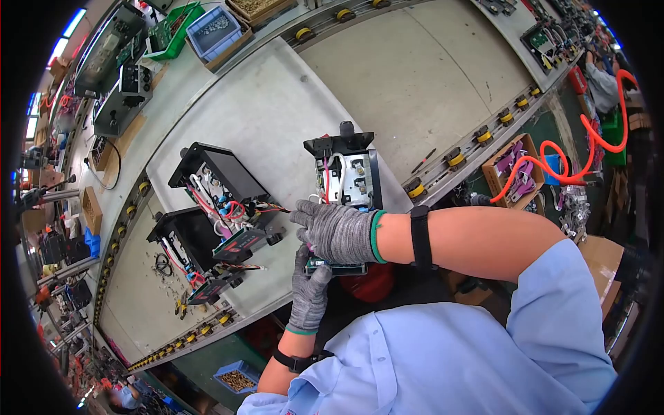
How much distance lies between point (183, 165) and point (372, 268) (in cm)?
82.4

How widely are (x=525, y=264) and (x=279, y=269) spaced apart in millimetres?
521

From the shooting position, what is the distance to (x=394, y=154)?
550 mm

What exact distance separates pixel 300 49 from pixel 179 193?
0.547 metres

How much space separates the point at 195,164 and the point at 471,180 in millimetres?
663

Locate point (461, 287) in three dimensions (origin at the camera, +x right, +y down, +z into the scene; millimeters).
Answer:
(757, 493, 1099)

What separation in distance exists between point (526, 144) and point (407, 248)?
56.2 centimetres

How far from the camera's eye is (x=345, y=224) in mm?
299

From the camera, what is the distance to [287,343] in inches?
13.11

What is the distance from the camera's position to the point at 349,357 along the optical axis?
0.988 feet

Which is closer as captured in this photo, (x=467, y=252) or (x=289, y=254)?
(x=467, y=252)

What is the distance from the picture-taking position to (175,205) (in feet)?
1.623

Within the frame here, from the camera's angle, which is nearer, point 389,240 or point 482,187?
point 389,240

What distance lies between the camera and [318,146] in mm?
329

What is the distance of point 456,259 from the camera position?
20.1 centimetres

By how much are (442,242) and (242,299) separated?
55.8 cm

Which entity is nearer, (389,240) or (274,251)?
(389,240)

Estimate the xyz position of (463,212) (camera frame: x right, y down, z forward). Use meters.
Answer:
(0.136, 0.005, 0.205)

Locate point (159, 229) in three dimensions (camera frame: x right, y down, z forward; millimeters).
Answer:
(-412, 47, 352)

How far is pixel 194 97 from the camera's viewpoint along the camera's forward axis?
44.6cm

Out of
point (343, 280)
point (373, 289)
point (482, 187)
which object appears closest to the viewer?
point (482, 187)

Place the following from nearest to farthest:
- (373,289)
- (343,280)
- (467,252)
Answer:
(467,252) → (373,289) → (343,280)

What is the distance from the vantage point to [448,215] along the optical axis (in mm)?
214
